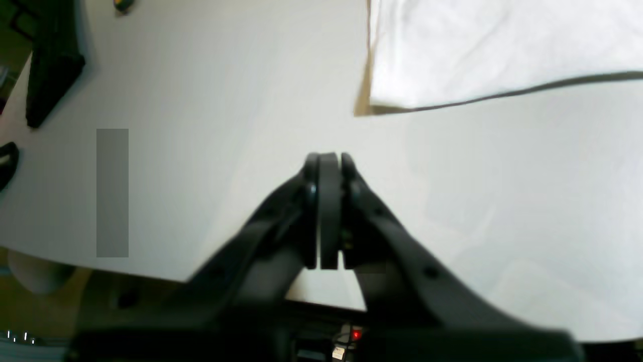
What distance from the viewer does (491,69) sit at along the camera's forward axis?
15.8cm

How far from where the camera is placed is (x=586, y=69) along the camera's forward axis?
0.451ft

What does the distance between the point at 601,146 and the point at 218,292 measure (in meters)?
0.172

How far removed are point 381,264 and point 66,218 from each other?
0.348 metres

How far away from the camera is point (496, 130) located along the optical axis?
0.482 feet

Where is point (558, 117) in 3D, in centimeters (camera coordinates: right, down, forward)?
(11.8, -3.4, 13.7)

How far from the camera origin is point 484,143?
0.147 m

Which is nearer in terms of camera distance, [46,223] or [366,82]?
[366,82]

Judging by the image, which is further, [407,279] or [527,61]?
[527,61]

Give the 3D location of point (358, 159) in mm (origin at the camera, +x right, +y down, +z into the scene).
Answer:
(20, -15, 170)

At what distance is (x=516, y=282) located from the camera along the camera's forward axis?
0.123 meters

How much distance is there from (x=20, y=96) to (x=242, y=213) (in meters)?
0.553

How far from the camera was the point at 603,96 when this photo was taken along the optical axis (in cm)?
13.2

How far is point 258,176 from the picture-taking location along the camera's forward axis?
0.653 feet

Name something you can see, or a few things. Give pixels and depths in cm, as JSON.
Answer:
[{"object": "dark stand", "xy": [50, 60], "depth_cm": 35.5}]

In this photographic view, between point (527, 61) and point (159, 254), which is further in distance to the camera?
point (159, 254)

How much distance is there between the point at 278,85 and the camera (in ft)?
0.732

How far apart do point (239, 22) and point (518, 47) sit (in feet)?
0.807
